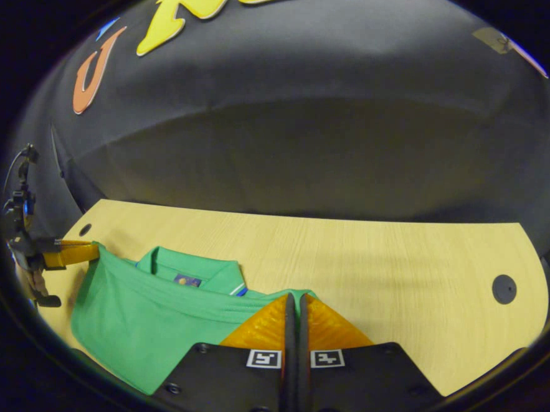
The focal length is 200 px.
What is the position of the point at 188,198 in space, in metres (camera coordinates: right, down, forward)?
(-0.161, -0.017, 0.341)

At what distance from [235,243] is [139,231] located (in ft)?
0.729

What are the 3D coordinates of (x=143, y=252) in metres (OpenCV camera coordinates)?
(-0.226, 0.087, 0.272)

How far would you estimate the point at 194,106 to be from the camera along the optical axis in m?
0.209

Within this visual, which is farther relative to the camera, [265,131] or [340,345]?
[265,131]

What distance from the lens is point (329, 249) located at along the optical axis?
0.766 feet

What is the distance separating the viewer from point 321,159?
0.222 meters

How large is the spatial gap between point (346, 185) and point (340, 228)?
0.225 ft

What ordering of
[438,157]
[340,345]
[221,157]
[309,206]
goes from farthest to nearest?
1. [309,206]
2. [221,157]
3. [438,157]
4. [340,345]

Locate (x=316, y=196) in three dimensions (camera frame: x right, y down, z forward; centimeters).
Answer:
(5.7, -1.4, 26.6)

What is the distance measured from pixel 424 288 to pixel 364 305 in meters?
0.076

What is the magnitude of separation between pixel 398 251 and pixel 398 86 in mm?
218

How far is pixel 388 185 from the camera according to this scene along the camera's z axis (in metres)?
0.220

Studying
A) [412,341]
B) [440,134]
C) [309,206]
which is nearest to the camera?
[412,341]

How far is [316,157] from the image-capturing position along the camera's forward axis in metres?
0.222

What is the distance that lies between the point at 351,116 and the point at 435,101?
9.9cm

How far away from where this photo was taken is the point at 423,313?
13.0 centimetres

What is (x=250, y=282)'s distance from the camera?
213mm

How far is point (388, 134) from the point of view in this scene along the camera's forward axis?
6.86 inches

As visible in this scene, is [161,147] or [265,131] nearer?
[265,131]

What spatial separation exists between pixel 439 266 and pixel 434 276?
0.067ft

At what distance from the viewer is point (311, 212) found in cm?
28.9

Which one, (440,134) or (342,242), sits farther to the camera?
(342,242)
